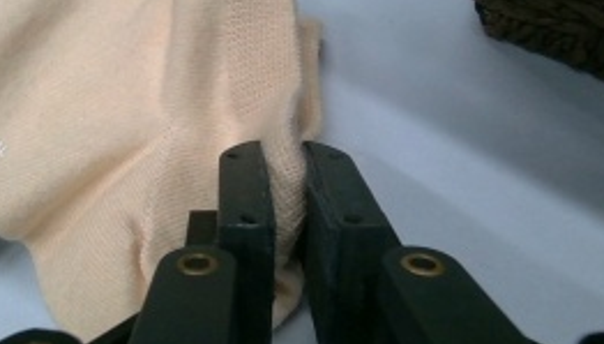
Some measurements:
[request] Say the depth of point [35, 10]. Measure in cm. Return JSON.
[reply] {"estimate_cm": 12.2}
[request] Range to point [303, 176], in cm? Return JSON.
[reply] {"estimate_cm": 9.1}
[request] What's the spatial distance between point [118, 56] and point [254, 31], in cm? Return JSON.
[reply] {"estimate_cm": 3.4}
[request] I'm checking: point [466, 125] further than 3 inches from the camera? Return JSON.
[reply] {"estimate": true}
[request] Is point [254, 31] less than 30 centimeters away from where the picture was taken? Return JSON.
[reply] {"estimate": true}
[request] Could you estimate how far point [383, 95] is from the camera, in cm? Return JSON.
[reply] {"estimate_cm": 13.0}
